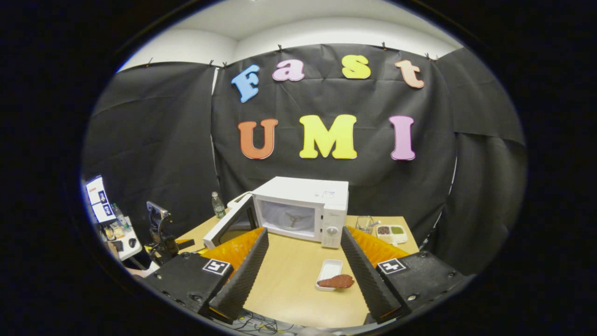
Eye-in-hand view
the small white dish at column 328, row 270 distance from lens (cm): 42.5
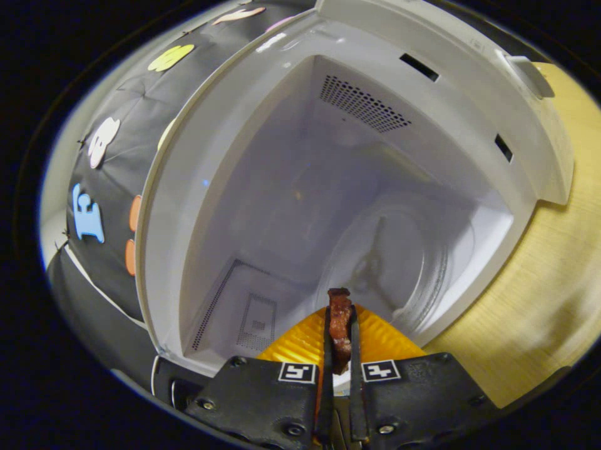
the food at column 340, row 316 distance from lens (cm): 10.8
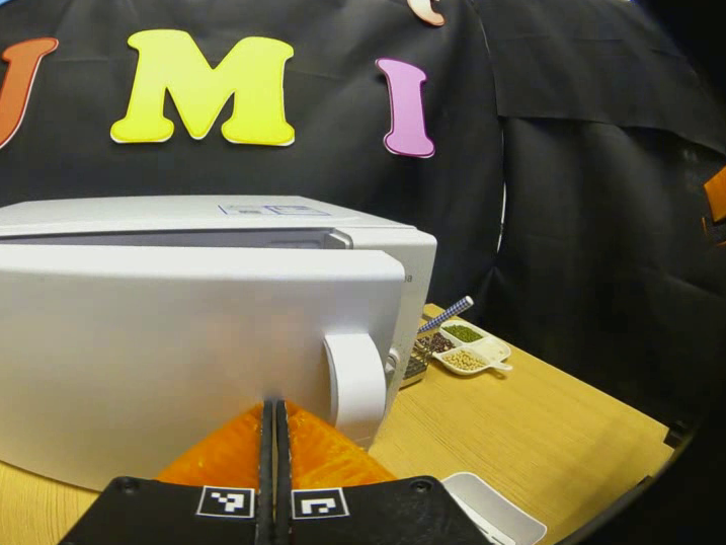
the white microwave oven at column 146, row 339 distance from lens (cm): 9.9
